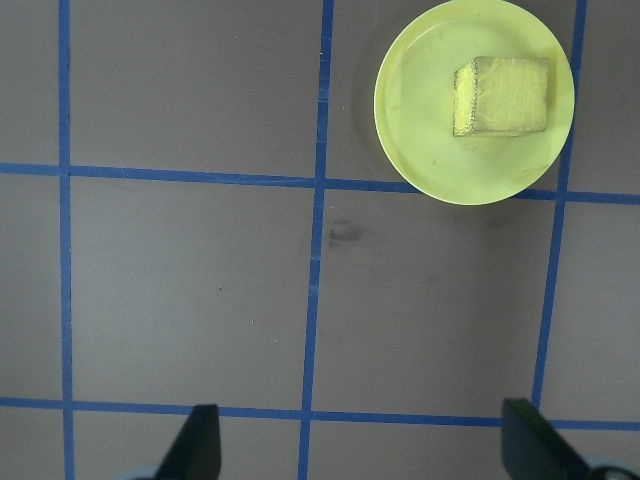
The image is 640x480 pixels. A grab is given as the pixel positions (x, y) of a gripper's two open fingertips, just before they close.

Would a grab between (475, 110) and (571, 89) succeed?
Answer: No

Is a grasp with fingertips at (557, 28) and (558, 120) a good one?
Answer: No

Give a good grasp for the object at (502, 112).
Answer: [[487, 143], [500, 56]]

